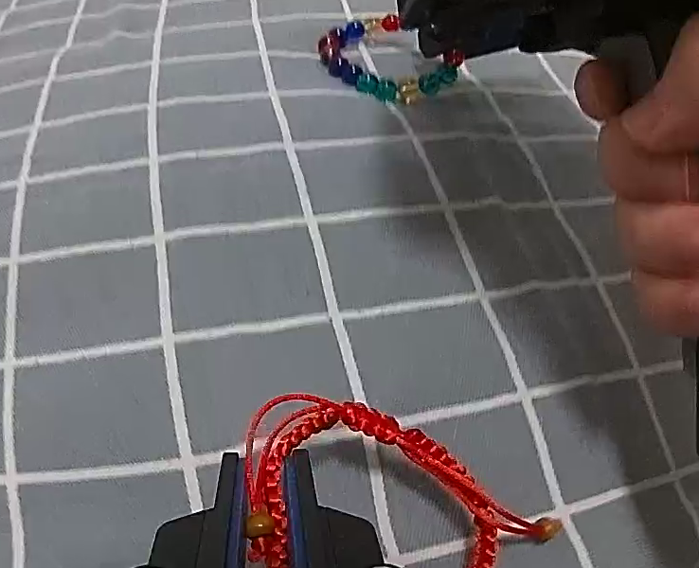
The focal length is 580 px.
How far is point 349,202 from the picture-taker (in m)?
0.20

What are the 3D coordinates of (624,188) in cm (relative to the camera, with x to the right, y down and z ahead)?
(6.9, -2.4, 13.2)

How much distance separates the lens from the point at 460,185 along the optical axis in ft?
0.70

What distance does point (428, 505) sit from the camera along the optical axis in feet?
0.46

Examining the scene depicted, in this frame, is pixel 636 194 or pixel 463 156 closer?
pixel 636 194

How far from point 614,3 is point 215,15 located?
22.6 cm

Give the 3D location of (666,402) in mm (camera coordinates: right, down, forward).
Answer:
(107, 36, 172)

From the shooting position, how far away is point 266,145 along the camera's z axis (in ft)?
0.70

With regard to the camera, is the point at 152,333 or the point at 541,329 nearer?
the point at 152,333

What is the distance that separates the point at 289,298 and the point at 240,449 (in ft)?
0.16

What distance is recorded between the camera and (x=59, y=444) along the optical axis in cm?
13.7

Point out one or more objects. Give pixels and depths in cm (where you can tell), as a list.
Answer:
- grey checked bedspread (76, 243): 17.5 cm
- red braided cord bracelet (362, 435)

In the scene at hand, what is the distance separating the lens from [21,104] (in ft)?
0.71

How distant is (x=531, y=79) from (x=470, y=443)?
196 millimetres

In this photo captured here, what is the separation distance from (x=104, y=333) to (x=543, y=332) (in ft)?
0.44

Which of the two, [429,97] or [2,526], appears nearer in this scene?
[2,526]

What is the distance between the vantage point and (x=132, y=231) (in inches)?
7.08

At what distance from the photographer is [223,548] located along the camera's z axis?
80mm
